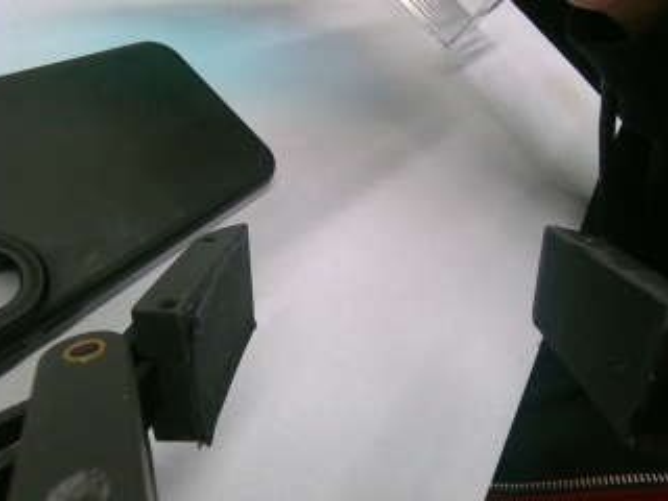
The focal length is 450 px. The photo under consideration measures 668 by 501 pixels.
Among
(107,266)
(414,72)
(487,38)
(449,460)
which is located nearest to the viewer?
(107,266)

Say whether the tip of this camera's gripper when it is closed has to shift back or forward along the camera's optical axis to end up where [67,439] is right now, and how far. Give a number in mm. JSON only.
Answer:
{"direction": "back", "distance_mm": 61}

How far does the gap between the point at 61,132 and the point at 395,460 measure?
164 mm

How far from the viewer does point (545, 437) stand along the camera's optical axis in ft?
0.740

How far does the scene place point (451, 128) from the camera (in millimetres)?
307

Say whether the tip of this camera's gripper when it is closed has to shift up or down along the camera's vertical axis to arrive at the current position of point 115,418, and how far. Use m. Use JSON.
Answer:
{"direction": "down", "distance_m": 0.018}

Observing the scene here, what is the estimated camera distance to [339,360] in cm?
17.7

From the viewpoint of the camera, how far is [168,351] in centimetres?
7.0

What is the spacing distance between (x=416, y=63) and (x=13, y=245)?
281 millimetres

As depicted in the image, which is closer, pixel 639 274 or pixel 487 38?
pixel 639 274

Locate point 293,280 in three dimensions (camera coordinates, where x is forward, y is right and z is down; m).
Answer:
(0.184, -0.016, 0.012)

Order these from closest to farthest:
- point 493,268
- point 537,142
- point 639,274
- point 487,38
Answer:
point 639,274 < point 493,268 < point 537,142 < point 487,38

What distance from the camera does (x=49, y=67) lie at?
16.1cm

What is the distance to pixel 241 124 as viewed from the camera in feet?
0.636

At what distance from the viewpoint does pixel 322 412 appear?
163mm

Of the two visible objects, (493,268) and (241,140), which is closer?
(241,140)

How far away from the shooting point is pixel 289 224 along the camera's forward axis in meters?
0.196

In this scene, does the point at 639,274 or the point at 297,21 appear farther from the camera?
the point at 297,21

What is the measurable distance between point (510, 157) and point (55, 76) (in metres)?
0.285

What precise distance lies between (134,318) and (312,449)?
0.106 metres

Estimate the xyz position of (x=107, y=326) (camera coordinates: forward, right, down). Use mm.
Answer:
(140, -69, 23)

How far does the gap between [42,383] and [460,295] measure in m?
0.200

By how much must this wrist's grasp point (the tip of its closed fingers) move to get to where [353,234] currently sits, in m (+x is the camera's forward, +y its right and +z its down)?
(0.102, -0.004, -0.009)

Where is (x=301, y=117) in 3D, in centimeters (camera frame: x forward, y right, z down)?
(23.3, -1.6, -6.8)

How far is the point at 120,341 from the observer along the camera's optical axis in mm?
70

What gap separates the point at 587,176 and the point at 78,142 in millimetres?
394

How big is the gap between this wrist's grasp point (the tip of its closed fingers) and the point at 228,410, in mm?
78
